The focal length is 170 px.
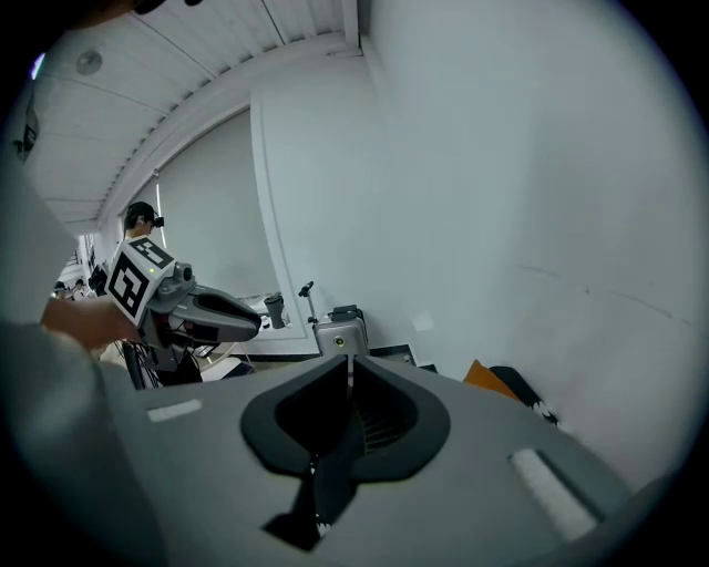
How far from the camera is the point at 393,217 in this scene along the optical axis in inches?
45.76

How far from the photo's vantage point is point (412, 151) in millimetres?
807

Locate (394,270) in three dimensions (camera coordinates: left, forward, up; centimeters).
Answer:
(-32.1, 126.1, 6.1)

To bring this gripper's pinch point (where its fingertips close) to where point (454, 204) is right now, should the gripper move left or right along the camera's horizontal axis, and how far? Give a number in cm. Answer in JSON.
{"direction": "right", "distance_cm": 41.2}

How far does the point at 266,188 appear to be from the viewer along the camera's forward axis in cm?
115.9

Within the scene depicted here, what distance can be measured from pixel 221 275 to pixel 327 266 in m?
1.311

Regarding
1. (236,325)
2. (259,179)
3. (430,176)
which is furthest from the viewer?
(259,179)

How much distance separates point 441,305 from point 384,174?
3.175 ft

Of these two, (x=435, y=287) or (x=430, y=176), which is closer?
(x=430, y=176)

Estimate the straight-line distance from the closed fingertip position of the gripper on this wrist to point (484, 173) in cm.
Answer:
60.3

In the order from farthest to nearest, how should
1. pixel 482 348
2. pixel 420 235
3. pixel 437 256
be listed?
1. pixel 420 235
2. pixel 437 256
3. pixel 482 348

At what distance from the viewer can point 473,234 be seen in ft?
1.646

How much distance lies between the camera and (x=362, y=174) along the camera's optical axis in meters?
1.098

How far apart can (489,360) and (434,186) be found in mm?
775

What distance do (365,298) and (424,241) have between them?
2.086 feet

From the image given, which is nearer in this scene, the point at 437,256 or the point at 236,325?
the point at 236,325

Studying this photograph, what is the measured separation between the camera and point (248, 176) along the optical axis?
4.257 ft

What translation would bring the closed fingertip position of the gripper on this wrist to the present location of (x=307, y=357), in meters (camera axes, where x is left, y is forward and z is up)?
(0.447, 1.434, -0.727)

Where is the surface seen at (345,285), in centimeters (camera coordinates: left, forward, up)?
(6.4, 132.0, -5.1)

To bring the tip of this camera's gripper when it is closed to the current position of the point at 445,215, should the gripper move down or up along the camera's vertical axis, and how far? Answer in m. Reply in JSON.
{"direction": "up", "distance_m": 0.335}

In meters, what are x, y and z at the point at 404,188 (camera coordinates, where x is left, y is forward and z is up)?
(-0.372, 1.092, 0.648)

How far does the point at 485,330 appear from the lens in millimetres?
487

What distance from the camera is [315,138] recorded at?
3.423 feet

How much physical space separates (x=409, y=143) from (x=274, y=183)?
1019 millimetres

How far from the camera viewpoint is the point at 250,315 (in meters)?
0.219

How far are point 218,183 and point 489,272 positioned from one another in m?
2.255

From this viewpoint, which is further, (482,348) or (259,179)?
(259,179)
